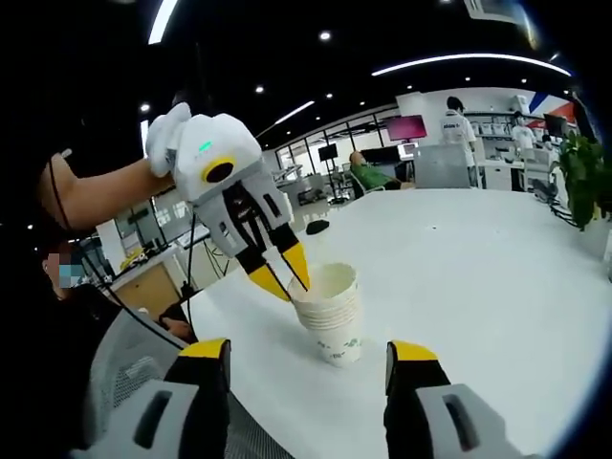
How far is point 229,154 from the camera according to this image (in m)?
0.125

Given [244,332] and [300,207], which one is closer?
[244,332]

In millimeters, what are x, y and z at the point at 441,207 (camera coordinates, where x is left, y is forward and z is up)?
(-519, 645, 145)

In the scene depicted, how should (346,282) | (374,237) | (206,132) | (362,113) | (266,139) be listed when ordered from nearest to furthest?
(206,132) → (346,282) → (374,237) → (362,113) → (266,139)

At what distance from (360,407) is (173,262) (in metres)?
2.343

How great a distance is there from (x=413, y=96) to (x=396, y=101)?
2.321 ft

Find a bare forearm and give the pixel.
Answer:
(105, 197)

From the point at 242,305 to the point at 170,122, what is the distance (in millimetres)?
396

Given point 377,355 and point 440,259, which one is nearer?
point 377,355

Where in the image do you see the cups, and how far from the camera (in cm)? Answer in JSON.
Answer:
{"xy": [330, 313], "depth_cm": 18.0}

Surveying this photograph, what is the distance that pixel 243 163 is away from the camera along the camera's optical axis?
149 millimetres

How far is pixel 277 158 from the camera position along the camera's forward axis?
217.27 inches

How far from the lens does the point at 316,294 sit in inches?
8.49

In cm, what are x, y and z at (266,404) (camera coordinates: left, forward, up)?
(5.1, 19.0, -20.0)

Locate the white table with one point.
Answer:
(479,286)

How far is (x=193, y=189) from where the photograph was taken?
13.6cm

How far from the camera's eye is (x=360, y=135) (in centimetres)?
487.3

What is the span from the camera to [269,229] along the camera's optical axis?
0.194m

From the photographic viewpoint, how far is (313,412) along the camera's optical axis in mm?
171

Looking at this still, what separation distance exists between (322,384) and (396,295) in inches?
7.76
